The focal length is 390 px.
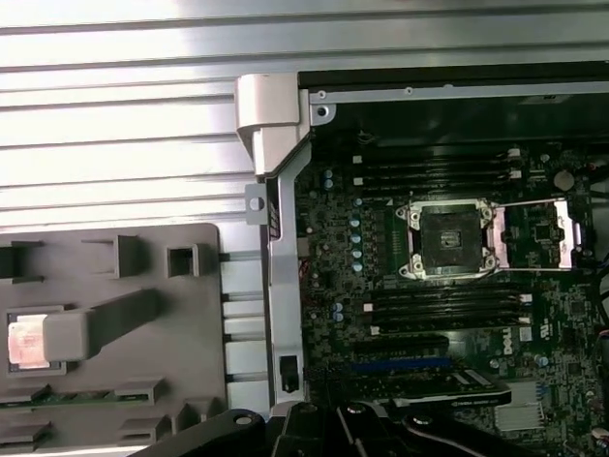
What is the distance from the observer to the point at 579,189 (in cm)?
37.5

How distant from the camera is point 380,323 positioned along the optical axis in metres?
0.357

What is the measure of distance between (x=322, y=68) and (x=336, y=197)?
0.135m

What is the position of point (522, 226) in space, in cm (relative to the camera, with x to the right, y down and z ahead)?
(21.0, -0.2, 37.1)

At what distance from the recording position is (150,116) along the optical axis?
1.255 ft

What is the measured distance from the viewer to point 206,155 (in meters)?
0.383

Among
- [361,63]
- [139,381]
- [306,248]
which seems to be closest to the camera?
[306,248]

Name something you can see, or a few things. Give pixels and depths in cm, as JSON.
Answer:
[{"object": "socket", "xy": [444, 238], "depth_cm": 36.5}, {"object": "cpu", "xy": [25, 340], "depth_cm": 34.8}]

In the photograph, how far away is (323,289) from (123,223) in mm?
208

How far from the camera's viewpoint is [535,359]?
364mm

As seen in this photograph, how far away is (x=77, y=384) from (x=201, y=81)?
321 mm

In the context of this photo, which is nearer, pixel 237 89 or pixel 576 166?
pixel 237 89

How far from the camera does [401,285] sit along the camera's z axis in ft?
1.191

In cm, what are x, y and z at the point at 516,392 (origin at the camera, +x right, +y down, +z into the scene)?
(19.9, 15.4, 35.8)

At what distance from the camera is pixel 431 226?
365 mm

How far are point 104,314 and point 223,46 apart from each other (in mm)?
280

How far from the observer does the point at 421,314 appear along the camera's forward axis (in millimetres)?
362

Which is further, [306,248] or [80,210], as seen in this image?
[80,210]
